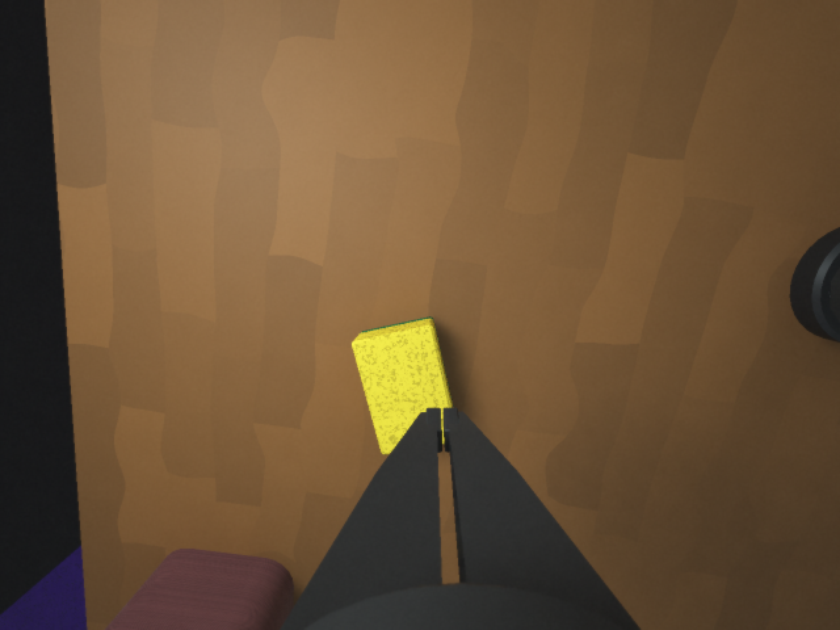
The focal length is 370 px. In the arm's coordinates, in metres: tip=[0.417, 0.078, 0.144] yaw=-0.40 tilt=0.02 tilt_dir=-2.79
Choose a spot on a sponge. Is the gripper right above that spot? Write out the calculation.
Sponge: at (400, 376)
Going straight down, the gripper lands at: (439, 332)
Gap right in the picture ≈ -0.029 m
Gap up in the picture ≈ -0.024 m
Picture right, in the arm's axes = (cos(yaw), sin(yaw)) = (cos(-0.40), sin(-0.40)) = (0.921, -0.389)
Picture up, in the arm's axes = (-sin(yaw), cos(yaw)) = (0.389, 0.921)
Move = gap right * picture right + gap up * picture up = -0.029 * (0.921, -0.389) + (-0.024) * (0.389, 0.921) = (-0.036, -0.011) m
Target = tip + move = (0.417, 0.078) + (-0.036, -0.011) = (0.381, 0.067) m
Distance to move = sqrt((-0.036)^2 + (-0.011)^2) = 0.038 m
Lined up (within 0.02 m)? 0.038 >= 0.02, so no
